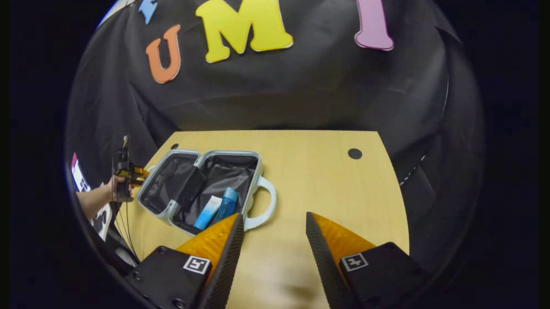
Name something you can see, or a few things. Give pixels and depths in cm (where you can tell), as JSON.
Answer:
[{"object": "lit screen", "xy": [80, 180]}, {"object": "blue bottle", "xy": [227, 204]}, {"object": "handle", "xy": [267, 203], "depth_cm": 49.3}, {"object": "pale blue suitcase", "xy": [229, 152]}, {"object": "white-and-blue tube", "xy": [207, 212], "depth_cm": 43.6}]

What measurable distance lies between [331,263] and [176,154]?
2.225 ft

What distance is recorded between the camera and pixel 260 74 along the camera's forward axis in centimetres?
62.8

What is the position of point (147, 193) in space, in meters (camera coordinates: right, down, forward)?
(-0.440, 0.151, 0.496)

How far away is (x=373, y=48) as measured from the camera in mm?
451

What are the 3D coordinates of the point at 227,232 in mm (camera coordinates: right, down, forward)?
(-32, 61, 111)

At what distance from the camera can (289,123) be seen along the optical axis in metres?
0.781

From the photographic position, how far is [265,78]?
64.0 cm

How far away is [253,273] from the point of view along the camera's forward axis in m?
0.335

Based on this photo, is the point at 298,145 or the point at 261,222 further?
the point at 298,145

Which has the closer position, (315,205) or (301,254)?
(301,254)

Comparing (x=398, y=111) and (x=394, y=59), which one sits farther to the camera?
(x=398, y=111)

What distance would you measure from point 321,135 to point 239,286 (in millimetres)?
638

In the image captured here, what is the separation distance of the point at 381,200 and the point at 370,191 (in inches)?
1.74

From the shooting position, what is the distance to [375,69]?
51.2 centimetres

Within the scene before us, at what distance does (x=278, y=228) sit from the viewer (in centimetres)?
42.4

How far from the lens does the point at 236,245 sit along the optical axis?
109 millimetres

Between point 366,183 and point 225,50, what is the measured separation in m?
0.712
